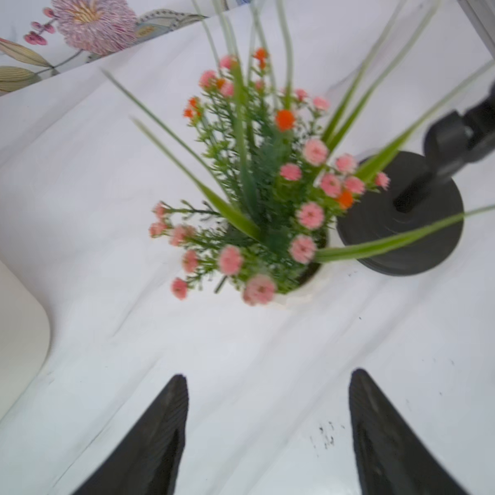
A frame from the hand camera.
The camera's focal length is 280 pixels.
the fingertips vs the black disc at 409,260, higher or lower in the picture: Lower
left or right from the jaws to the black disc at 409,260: Right
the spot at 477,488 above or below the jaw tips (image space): Below
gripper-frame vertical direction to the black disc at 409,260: Down
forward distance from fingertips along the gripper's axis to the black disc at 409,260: 0.145 meters
